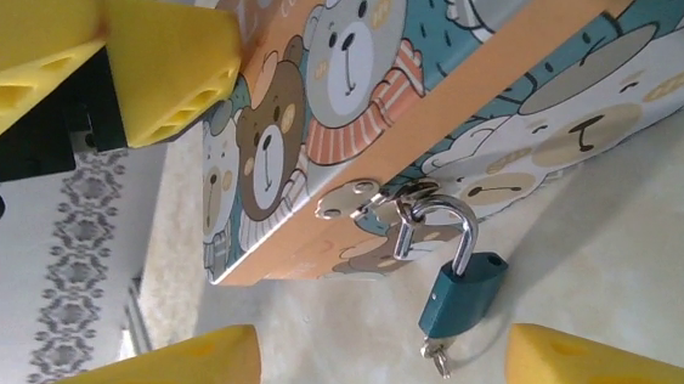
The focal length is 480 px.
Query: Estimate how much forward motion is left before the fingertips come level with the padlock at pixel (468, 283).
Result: The fingertips would draw even with the padlock at pixel (468, 283) after a forward move of 42 millimeters.
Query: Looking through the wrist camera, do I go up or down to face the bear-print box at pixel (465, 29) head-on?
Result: To point right at the bear-print box at pixel (465, 29), the image-frame shift for the gripper is up.
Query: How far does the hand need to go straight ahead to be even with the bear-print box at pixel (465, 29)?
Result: The forward offset of the bear-print box at pixel (465, 29) from the gripper's fingertips along the gripper's pointing direction is 15 millimeters.
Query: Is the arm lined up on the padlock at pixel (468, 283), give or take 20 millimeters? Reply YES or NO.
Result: NO
